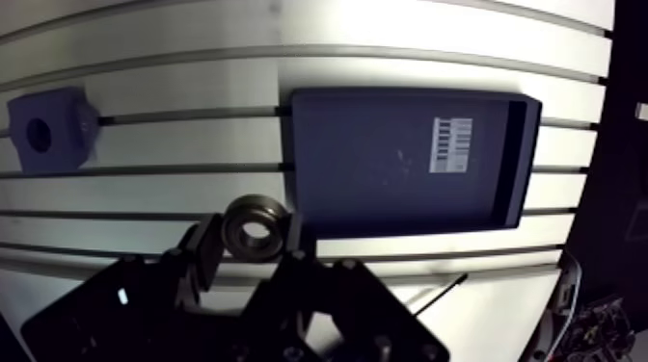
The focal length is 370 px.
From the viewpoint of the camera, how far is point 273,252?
17.5 centimetres

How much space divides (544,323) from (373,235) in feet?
1.031

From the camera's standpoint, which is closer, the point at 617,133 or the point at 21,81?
the point at 21,81

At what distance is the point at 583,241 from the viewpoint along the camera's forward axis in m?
1.565

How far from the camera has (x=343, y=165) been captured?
1.025 ft

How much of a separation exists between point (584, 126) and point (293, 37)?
308 millimetres

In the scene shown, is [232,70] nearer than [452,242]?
Yes

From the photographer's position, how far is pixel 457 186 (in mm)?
325

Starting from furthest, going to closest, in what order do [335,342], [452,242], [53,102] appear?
[335,342], [452,242], [53,102]

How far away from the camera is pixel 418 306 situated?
38.4cm

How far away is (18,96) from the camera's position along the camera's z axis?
0.272 metres

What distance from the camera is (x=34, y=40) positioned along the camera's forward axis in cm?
25.2

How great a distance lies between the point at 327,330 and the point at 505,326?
0.759ft

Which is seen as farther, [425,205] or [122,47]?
[425,205]

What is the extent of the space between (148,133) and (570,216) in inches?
17.72

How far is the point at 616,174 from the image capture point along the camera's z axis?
55.39 inches

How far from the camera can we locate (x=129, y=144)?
305mm

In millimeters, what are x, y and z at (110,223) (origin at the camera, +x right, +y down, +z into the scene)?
(-220, 34, 342)

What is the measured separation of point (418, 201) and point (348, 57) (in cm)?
14.4

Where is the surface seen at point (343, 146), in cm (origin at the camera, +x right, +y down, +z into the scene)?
(1.9, -3.7, 30.5)

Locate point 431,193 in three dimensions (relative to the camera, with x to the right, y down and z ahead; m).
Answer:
(0.101, 0.002, 0.327)

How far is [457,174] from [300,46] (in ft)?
0.582

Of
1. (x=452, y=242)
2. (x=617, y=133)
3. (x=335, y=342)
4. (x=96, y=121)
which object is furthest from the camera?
(x=617, y=133)
